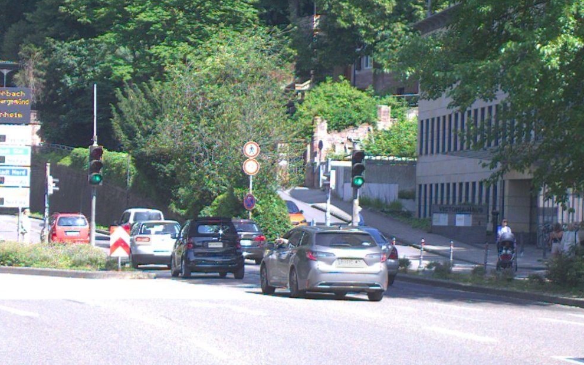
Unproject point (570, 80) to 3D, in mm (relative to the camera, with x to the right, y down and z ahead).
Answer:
(5546, -2015, 40719)

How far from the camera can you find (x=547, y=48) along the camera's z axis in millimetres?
41089

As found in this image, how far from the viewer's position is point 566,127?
1839 inches

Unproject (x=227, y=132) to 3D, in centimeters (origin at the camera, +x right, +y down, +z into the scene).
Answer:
(-241, -184, 7538)

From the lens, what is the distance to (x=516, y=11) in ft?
143

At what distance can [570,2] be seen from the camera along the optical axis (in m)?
39.4

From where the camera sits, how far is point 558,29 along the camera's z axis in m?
39.7

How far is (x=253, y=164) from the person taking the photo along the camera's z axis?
74.6 m

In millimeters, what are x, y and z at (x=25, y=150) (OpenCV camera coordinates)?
(-7629, -917, 57695)

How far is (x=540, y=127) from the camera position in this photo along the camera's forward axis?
46.8 meters

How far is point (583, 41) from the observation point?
3882 centimetres

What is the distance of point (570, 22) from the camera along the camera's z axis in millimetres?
40401
